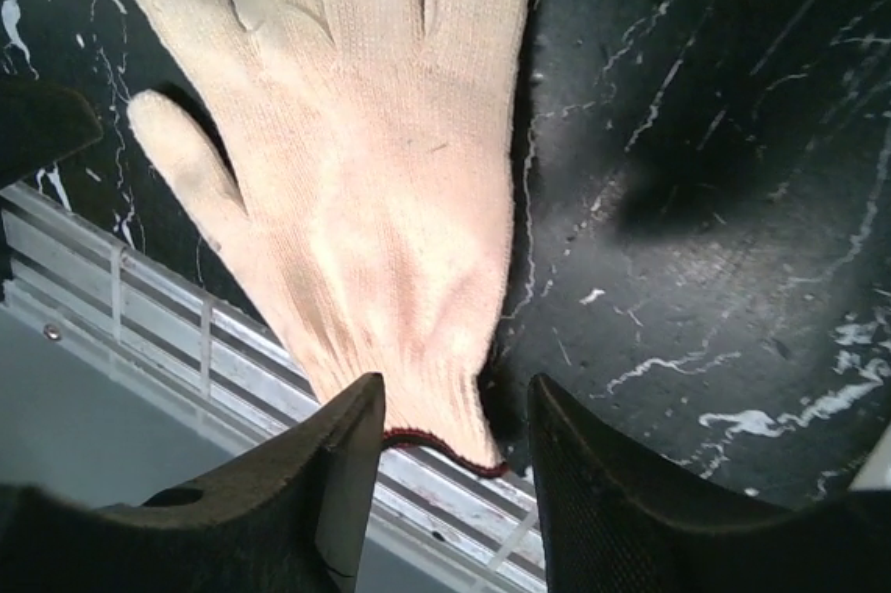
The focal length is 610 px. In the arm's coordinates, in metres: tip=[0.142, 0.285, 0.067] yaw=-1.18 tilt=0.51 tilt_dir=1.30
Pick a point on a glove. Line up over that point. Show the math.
Glove: at (348, 61)
Going straight down, the gripper lands at: (527, 285)
Gap right in the image ≈ -0.051 m
Gap up in the image ≈ 0.064 m
Image right, in the arm's axes = (cos(yaw), sin(yaw)) = (cos(-1.18), sin(-1.18)) = (0.381, -0.925)
Image up, in the arm's axes = (-sin(yaw), cos(yaw)) = (0.925, 0.381)
Move = gap right × image right + gap up × image up = -0.051 × (0.381, -0.925) + 0.064 × (0.925, 0.381) = (0.040, 0.072) m
Goal = tip + move = (0.142, 0.285) + (0.040, 0.072) = (0.182, 0.357) m
Distance to move = √(0.040² + 0.072²) = 0.082 m
Already lined up (within 0.02 m)? 0.082 ≥ 0.02, so no
